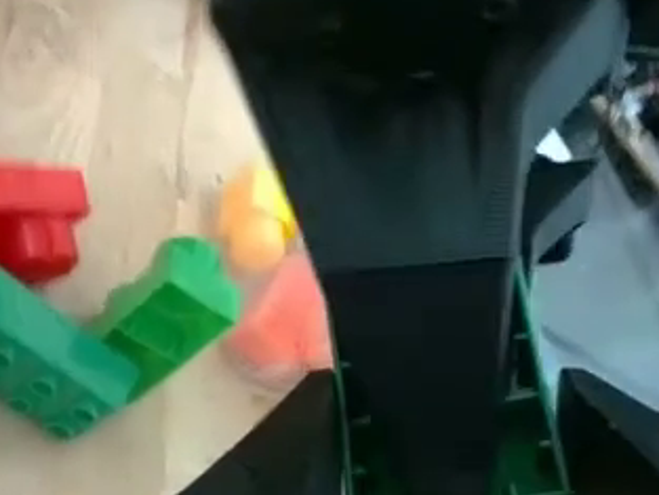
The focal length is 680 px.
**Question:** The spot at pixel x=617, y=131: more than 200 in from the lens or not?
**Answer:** Nope.

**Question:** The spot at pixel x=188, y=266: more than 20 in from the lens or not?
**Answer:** Nope.

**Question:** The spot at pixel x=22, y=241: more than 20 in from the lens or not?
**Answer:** Nope.

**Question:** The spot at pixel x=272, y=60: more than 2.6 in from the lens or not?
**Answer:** Yep.

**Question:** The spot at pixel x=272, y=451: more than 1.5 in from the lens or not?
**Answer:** Yep.

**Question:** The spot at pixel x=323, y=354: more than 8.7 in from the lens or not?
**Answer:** Yep.

